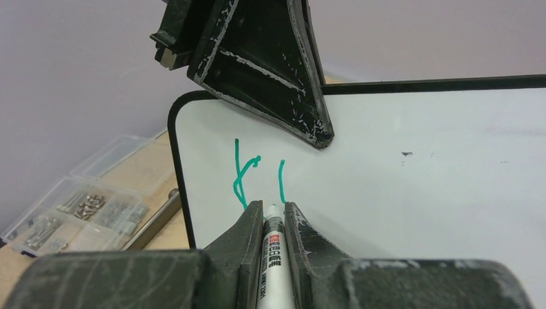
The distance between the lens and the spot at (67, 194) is 21 inches.
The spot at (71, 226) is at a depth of 19 inches.
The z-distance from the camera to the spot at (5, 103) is 20 inches.
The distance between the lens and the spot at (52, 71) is 20 inches.
